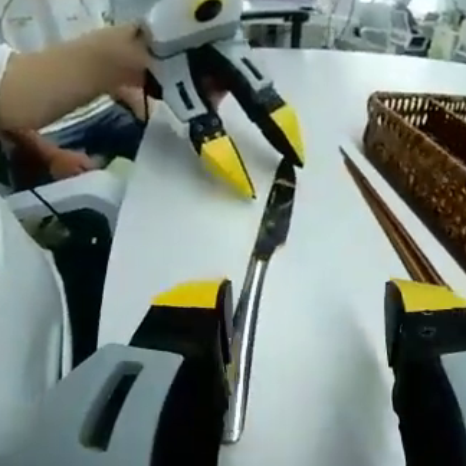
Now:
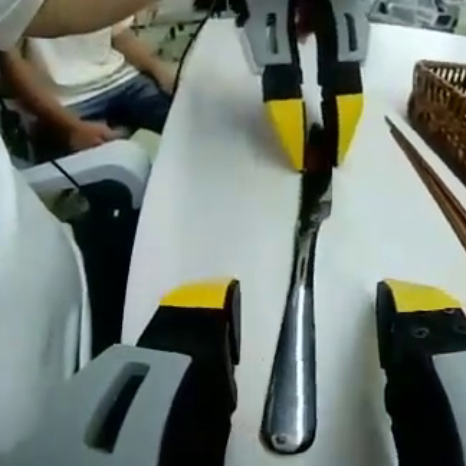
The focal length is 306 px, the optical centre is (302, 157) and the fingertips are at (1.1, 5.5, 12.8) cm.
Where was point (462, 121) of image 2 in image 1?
[410, 151]
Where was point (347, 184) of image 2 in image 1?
[301, 212]
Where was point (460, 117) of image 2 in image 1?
[408, 147]
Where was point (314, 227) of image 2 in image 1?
[266, 251]
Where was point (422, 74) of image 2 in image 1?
[374, 106]
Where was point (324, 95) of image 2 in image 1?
[262, 128]
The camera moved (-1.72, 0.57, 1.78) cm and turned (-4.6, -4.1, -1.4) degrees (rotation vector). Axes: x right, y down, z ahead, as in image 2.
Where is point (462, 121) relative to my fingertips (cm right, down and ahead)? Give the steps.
In image 1: (410, 151)
Lens distortion: too large to triangulate
Depth ≈ 20.3 cm
Right of the camera ≈ 11.8 cm
Down from the camera ≈ -2.6 cm
Offset = (right, down, depth) - fingertips = (11.8, -2.6, 20.3) - (1.1, 5.5, 12.8) = (10.7, -8.1, 7.5) cm
Between the fingers? no
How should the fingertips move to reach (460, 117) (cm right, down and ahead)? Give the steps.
In image 1: (408, 147)
Lens distortion: too large to triangulate
Depth ≈ 20.4 cm
Right of the camera ≈ 11.8 cm
Down from the camera ≈ -3.0 cm
Offset = (right, down, depth) - fingertips = (11.8, -3.0, 20.4) - (1.1, 5.5, 12.8) = (10.7, -8.5, 7.6) cm
Between the fingers? no
